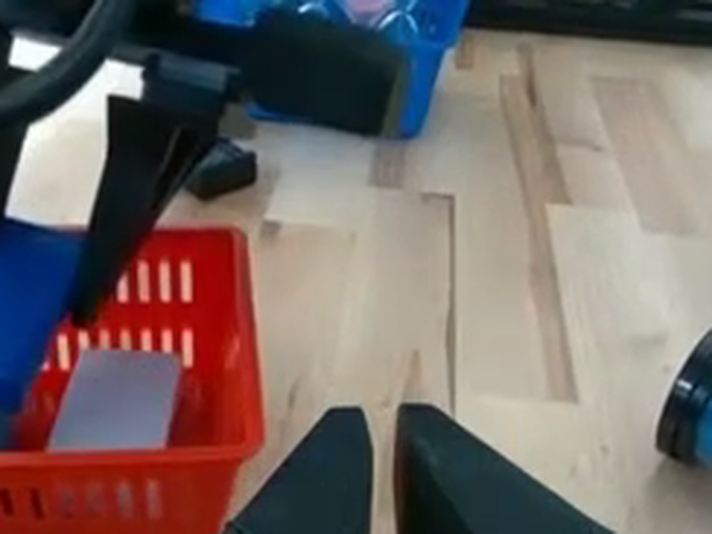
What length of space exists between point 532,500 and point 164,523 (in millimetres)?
171

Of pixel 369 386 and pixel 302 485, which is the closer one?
pixel 302 485

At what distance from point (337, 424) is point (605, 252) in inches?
13.81

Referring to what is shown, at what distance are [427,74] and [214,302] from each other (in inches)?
9.67

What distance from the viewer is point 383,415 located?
32.2 cm

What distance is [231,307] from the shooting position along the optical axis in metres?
0.289

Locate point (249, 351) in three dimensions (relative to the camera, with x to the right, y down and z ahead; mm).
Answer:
(-29, 23, 253)

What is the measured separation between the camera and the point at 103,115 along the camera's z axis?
52.5 centimetres

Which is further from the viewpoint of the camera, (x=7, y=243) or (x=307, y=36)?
(x=7, y=243)

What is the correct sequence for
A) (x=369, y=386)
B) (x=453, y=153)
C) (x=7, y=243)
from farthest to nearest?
(x=453, y=153) → (x=369, y=386) → (x=7, y=243)

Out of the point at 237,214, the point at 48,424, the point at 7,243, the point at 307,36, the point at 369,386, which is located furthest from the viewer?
the point at 237,214

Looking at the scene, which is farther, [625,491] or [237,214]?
[237,214]

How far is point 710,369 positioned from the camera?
29.2 centimetres

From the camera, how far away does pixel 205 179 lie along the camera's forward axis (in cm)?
44.5

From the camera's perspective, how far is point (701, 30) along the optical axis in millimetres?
700

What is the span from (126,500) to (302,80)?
0.113 meters

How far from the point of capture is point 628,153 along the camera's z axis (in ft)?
1.726

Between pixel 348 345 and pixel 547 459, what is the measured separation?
0.085 m

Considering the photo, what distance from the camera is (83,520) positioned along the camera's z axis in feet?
0.751

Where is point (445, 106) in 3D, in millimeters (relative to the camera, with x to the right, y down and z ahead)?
(52, -95, 569)

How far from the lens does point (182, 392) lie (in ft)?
0.992

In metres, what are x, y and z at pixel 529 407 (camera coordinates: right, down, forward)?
(0.059, 0.049, 0.331)

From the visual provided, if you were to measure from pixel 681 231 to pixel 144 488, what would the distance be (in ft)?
1.027
